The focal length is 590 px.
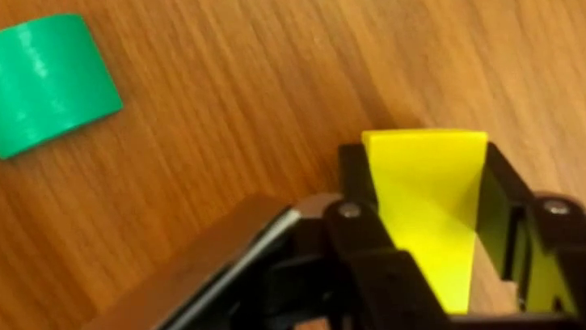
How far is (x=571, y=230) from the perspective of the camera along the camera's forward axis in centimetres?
11.7

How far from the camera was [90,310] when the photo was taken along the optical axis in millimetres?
181

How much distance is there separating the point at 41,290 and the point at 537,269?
137 millimetres

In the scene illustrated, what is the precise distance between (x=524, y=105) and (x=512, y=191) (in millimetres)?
62

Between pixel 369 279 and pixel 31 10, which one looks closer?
pixel 369 279

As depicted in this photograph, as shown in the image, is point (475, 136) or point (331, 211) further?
point (475, 136)

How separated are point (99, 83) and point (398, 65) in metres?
0.089

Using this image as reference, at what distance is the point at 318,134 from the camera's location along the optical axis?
183mm

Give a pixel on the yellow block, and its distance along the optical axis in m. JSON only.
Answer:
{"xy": [427, 216], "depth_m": 0.163}

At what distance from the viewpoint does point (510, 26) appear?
187 mm

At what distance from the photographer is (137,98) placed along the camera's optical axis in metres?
0.176

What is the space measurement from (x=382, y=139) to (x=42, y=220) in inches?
3.95

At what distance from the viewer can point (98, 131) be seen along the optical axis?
17.6 centimetres

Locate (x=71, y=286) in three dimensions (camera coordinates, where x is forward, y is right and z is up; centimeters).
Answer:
(18.0, -6.4, -3.5)

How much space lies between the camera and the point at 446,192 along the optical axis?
16.1 cm

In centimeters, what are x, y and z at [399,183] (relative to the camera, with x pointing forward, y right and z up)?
(16.1, 2.9, -0.5)

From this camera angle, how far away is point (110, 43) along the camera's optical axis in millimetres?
174
